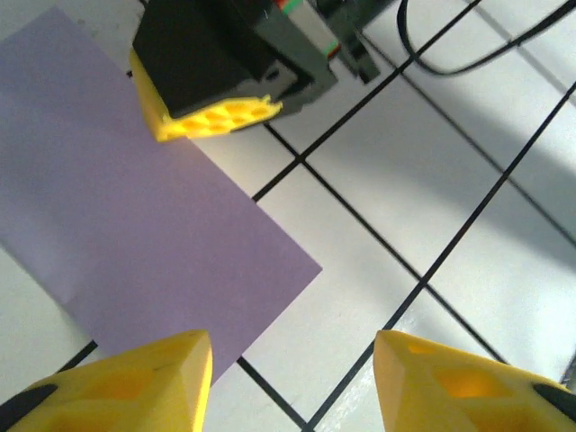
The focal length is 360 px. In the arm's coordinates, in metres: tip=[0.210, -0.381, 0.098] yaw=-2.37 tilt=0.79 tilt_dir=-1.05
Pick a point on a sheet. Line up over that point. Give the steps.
Sheet: at (136, 217)
Going straight down, the gripper lands at: (247, 338)
Error right in the image ≈ -0.058 m
Error up in the image ≈ 0.058 m
Image right, in the arm's axes = (cos(yaw), sin(yaw)) = (cos(-2.37), sin(-2.37)) = (-0.717, -0.697)
Image up, in the arm's axes = (-sin(yaw), cos(yaw)) = (0.697, -0.717)
Move = error right * image right + error up * image up = -0.058 * (-0.717, -0.697) + 0.058 * (0.697, -0.717) = (0.082, -0.001) m
New position = tip + move = (0.210, -0.381) + (0.082, -0.001) = (0.292, -0.382) m
Distance to move = sqrt(0.082^2 + (-0.001)^2) = 0.082 m
Lined up already (within 0.02 m)? 0.082 >= 0.02, so no
